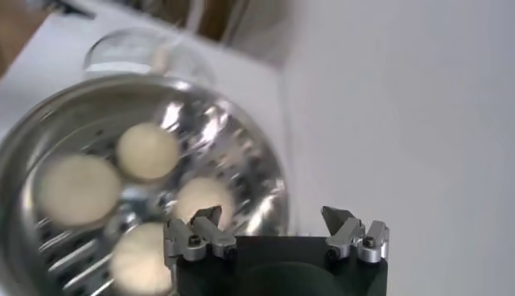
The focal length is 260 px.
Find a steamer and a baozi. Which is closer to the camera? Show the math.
Steamer: pixel (242, 133), depth ≈ 38.2 cm
Baozi: pixel (146, 151), depth ≈ 32.2 cm
Comparison: 32.2 < 38.2
Closer: baozi
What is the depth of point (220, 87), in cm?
69.6
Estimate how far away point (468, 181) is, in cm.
30.6
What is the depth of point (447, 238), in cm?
30.9
